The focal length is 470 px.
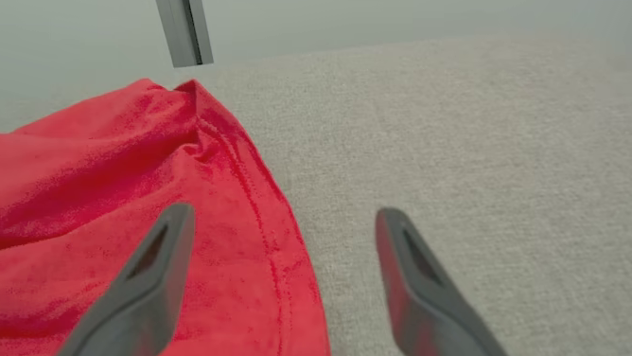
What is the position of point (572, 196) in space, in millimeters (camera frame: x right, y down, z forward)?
(128, 9, 236)

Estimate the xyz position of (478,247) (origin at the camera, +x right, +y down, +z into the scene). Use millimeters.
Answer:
(72, 31, 210)

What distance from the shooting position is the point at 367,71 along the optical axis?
1.223ft

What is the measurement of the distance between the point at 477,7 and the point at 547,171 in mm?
508

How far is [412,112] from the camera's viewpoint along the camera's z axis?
310 mm

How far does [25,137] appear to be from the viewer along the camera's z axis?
24.5cm

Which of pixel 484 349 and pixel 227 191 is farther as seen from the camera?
pixel 227 191

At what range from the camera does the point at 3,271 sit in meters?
0.18

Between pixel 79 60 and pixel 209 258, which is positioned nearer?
pixel 209 258

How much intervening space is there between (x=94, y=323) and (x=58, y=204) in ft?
0.56

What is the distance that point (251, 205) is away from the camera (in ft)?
0.68

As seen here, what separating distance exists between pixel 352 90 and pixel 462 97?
7.6cm

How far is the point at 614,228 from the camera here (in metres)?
0.22

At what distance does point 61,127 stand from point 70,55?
0.48m

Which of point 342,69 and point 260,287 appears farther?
point 342,69

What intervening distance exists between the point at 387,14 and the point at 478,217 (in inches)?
20.71

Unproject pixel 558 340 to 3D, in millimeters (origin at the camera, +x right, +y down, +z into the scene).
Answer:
(90, 60, 173)

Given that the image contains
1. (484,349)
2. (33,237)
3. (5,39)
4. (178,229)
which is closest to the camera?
(484,349)

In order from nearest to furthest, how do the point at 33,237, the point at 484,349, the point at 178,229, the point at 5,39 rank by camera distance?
the point at 484,349 < the point at 178,229 < the point at 33,237 < the point at 5,39

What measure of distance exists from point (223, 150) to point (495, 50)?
276 mm

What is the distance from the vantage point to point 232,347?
0.539 feet

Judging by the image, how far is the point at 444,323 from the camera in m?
0.08

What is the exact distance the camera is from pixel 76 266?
180mm
